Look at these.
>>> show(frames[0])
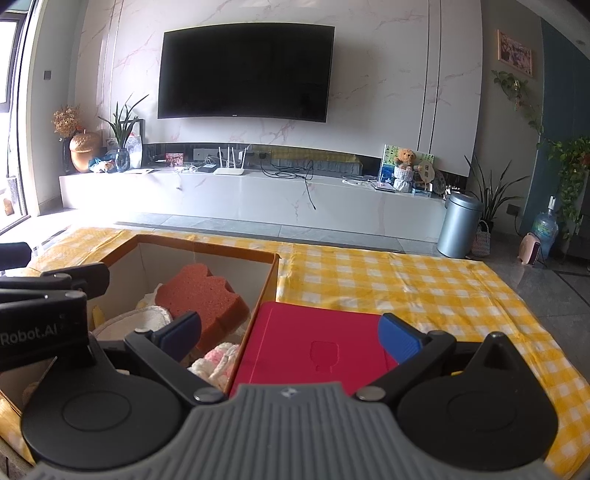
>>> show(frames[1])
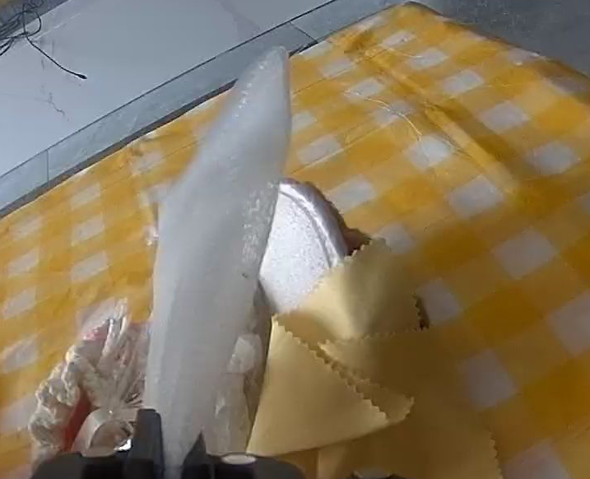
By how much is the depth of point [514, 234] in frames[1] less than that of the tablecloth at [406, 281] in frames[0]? 0.19 metres
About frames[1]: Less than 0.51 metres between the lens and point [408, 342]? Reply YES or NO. YES
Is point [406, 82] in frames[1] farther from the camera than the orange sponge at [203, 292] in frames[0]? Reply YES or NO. YES
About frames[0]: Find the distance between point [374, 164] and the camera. 1.89 metres
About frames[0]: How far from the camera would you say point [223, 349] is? 0.21 metres
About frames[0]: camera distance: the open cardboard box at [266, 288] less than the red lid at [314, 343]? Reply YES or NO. NO
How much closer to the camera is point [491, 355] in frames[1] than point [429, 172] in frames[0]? 1.47 metres
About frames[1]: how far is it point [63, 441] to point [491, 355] 0.21 metres
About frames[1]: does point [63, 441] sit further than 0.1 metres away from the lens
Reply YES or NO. YES
